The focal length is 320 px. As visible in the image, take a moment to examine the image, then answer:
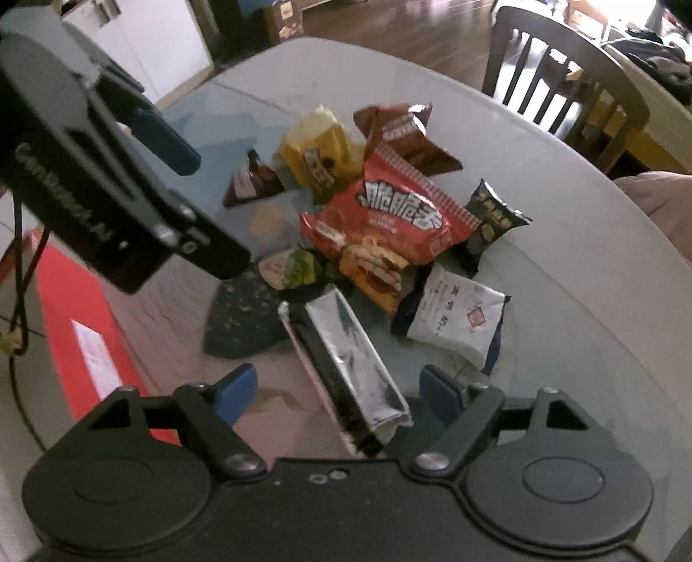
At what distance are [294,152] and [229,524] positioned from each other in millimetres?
272

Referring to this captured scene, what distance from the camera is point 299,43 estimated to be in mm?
396

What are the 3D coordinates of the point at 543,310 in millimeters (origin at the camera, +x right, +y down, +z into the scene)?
(171, 13, 230)

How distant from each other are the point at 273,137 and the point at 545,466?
0.36 meters

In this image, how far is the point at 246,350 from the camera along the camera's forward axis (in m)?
0.24

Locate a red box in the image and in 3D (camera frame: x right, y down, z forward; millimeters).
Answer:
[77,320], at (-190, 19, 179)

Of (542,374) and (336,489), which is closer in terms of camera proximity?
(336,489)

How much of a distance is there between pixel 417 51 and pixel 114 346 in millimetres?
2176

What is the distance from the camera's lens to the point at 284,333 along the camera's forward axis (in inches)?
9.70

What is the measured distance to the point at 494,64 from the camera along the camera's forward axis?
0.63m

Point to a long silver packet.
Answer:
[350,372]

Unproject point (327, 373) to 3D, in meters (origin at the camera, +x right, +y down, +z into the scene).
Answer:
(-0.007, 0.053, 0.212)

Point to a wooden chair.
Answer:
[558,87]

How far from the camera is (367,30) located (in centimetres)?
169.8

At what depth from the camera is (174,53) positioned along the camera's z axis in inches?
52.42

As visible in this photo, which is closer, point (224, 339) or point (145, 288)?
point (224, 339)

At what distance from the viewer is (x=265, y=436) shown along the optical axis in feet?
0.73

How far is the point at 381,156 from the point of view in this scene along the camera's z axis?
247 mm

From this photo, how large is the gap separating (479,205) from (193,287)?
0.826 feet

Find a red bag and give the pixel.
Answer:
(389, 216)

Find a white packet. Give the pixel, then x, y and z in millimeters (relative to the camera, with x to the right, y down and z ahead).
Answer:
(454,320), at (82, 19, 219)
